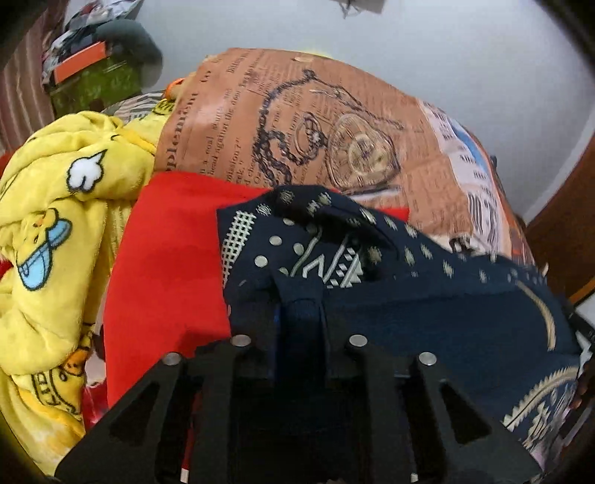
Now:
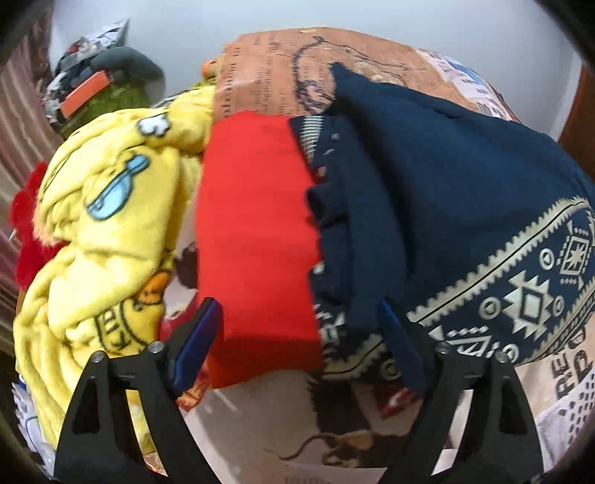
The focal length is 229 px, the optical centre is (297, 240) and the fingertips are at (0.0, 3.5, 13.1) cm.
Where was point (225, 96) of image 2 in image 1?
[173, 139]
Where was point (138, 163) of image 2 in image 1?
[58, 232]
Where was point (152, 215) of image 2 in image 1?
[68, 296]
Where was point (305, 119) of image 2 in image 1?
[235, 217]
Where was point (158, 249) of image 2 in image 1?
[76, 330]
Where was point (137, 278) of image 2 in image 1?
[59, 354]
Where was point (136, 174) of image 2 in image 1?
[56, 248]
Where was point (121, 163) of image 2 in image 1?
[43, 229]
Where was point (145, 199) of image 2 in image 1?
[63, 279]
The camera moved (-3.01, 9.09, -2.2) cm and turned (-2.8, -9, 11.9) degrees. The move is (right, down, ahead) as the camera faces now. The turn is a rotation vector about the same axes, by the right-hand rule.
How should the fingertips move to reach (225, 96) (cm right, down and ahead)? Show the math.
Match in image 1: (173, 139)
Lens distortion: too large to triangulate
Estimated depth ≈ 24.2 cm
Right of the camera ≈ -9.3 cm
Down from the camera ≈ -18.4 cm
Offset = (right, down, depth) − fingertips = (-9.3, -18.4, 24.2) − (0.0, 3.5, 13.1) = (-9.3, -21.9, 11.1) cm
Between the fingers? no
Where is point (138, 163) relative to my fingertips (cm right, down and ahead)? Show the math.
Match in image 1: (58, 232)
Lens distortion: too large to triangulate
Estimated depth ≈ 15.3 cm
Right of the camera ≈ -13.7 cm
Down from the camera ≈ -6.6 cm
Offset = (right, down, depth) − fingertips = (-13.7, -6.6, 15.3) − (0.0, 3.5, 13.1) = (-13.7, -10.1, 2.2) cm
Between the fingers? no
